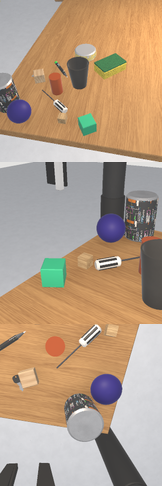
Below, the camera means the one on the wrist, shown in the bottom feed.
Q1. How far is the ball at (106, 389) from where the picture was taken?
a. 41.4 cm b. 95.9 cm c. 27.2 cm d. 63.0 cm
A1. a.

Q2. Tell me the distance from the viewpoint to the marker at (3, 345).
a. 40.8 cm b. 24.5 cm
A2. a.

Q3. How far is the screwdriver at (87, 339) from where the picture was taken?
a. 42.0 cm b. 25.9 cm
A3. a.

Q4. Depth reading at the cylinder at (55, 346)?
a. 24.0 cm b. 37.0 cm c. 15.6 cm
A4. b.

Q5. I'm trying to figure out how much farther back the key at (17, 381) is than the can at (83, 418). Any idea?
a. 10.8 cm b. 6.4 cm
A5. b.

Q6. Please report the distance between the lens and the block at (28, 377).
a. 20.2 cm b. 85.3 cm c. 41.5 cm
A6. c.

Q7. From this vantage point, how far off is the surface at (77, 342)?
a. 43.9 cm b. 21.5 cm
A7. a.

